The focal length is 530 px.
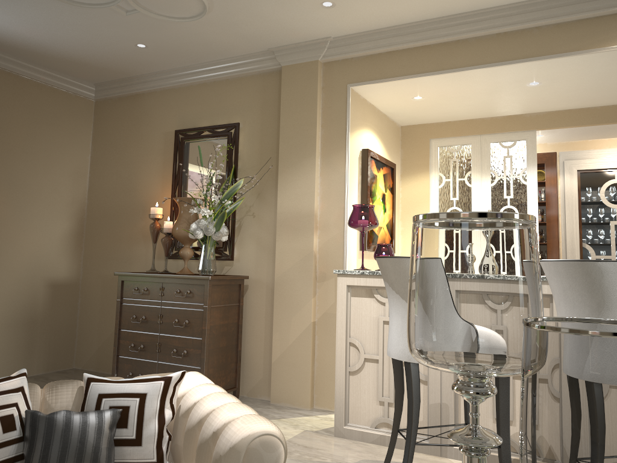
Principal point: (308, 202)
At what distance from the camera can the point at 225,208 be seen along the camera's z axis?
3450 mm

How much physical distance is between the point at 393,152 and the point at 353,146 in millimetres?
807

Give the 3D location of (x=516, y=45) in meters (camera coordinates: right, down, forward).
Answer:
(1.18, -0.90, 3.05)

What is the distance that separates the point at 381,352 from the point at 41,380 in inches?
105

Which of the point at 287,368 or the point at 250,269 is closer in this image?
the point at 287,368

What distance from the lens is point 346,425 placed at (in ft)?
9.20

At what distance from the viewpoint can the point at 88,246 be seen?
4.48 m

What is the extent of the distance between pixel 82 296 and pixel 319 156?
241 centimetres

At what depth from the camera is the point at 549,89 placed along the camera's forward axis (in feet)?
11.4

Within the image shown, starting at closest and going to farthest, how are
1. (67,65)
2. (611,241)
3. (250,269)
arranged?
(250,269) → (67,65) → (611,241)

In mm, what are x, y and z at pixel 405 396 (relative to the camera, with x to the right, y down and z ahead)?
(491, 976, 2693)

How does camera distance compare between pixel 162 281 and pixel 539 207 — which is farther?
pixel 539 207

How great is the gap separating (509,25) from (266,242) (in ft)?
6.64

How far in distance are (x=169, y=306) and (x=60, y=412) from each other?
7.17ft

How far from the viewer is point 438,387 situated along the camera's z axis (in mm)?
2591

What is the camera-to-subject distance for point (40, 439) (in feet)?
4.00

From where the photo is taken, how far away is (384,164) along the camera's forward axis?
12.9ft

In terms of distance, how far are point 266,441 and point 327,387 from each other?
2301mm

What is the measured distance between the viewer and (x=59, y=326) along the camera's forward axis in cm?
428

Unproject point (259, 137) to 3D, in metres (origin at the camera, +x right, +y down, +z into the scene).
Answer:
(-0.34, -0.46, 3.79)

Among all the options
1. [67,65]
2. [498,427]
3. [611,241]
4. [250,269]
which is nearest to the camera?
[498,427]

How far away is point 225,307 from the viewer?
3450 mm

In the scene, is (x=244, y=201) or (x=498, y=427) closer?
(x=498, y=427)
